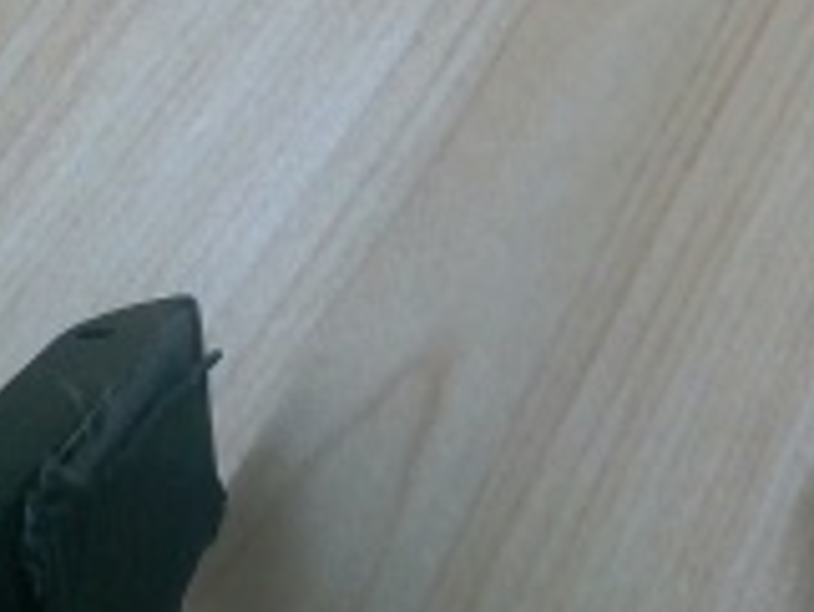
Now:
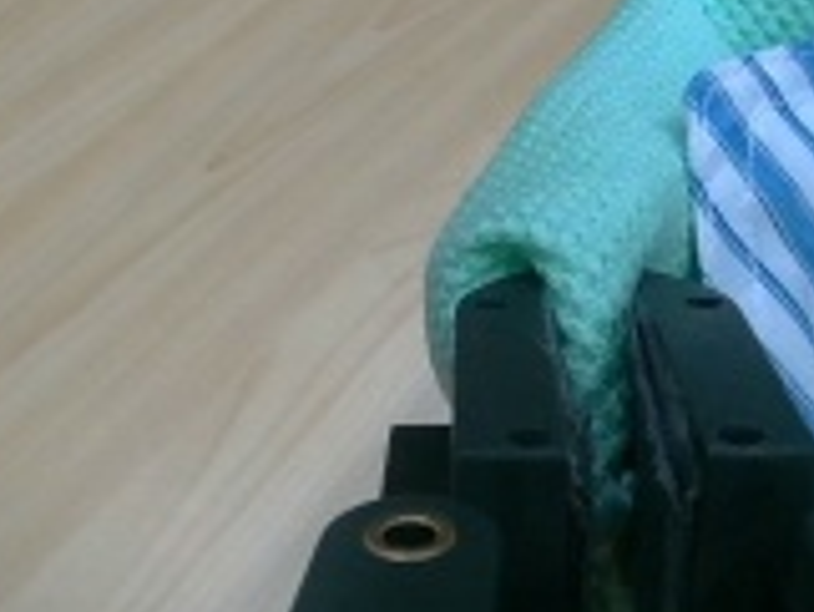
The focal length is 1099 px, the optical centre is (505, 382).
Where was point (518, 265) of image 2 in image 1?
moved
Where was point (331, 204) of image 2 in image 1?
out of view
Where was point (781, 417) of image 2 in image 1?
on the gripper
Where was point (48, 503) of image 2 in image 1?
out of view
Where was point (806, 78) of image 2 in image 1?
out of view
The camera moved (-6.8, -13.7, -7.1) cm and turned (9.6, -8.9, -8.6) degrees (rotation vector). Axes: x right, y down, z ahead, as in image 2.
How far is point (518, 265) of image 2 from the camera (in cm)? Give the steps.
Same point in image 1: it moved, so can't triangulate
Estimated depth: about 10.5 cm
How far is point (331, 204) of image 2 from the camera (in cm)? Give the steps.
Same point in image 1: out of view, so can't triangulate
Estimated depth: about 31.9 cm
